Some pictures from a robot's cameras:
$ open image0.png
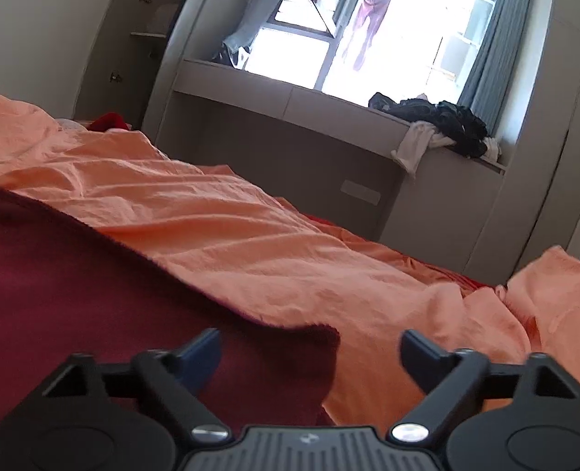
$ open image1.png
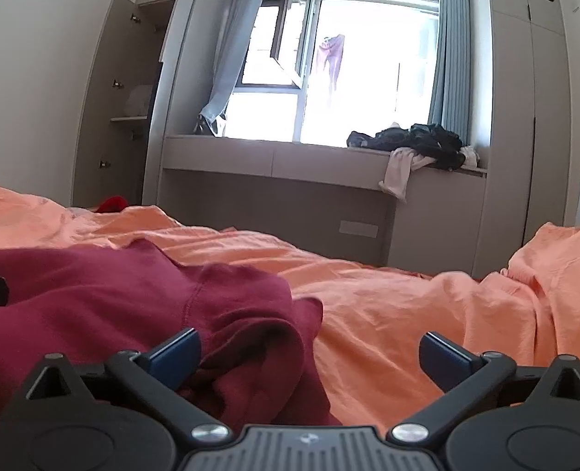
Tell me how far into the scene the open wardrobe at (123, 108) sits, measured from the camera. It's about 2.11 m away.
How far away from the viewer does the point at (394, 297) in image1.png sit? I'd estimate 0.35 m.
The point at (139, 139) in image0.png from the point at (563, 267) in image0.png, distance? Best guess: 0.95 m.
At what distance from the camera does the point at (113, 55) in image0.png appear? 1.74 m.
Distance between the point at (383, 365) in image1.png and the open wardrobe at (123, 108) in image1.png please Around 2.48 m, point to point.
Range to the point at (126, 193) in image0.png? Estimated at 0.46 m.
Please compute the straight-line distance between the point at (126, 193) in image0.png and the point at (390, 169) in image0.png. About 1.87 m apart.
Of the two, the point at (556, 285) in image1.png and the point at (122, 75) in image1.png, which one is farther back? The point at (122, 75) in image1.png is farther.
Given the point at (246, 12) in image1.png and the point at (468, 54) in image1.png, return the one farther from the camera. The farther one is the point at (246, 12) in image1.png.
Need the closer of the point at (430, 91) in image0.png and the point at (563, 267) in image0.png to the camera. the point at (563, 267) in image0.png
